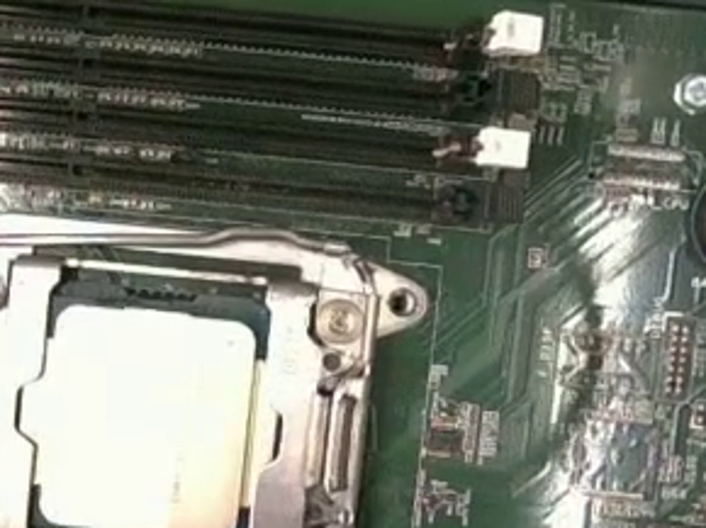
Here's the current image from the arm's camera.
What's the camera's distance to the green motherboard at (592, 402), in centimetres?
19.9 centimetres.
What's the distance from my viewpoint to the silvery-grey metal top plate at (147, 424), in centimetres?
18.1 centimetres.
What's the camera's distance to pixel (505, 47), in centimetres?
18.2 centimetres.
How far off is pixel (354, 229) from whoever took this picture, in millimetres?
194 millimetres.
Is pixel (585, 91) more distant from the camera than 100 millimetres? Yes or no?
Yes.
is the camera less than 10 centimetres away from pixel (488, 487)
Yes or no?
No.
